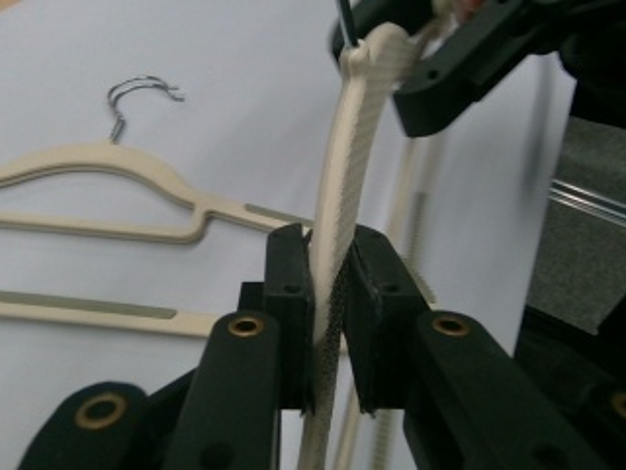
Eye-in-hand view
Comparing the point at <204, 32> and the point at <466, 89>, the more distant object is the point at <204, 32>.
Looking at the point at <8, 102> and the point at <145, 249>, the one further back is the point at <8, 102>.
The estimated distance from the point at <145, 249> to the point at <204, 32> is 24 centimeters.
